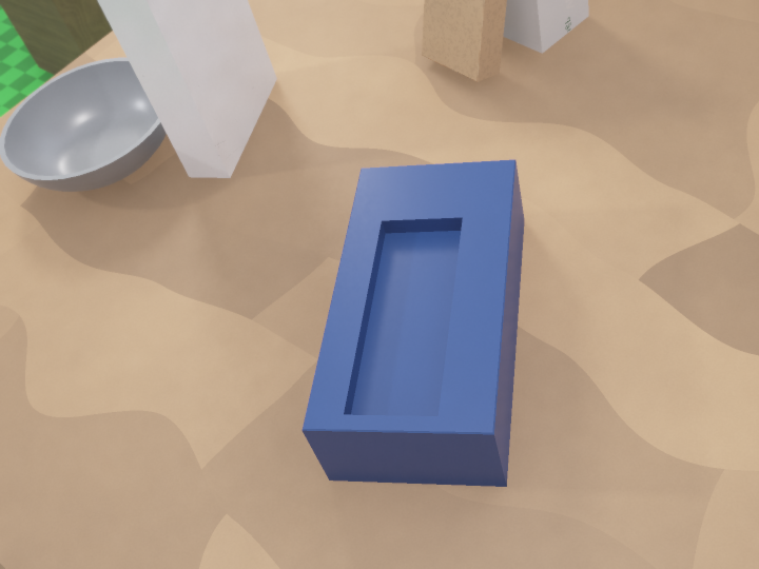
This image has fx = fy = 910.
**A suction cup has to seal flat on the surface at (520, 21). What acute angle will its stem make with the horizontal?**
0 degrees

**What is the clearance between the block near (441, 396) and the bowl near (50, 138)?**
0.13 m

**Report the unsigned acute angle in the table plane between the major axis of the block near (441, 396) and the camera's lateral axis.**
81 degrees

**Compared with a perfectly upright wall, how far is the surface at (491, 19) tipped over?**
0 degrees

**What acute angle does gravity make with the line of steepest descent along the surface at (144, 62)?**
0 degrees

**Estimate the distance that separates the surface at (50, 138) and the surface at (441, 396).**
0.31 m

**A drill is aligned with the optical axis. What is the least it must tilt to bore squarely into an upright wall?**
49 degrees

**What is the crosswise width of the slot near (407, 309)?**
0.03 m

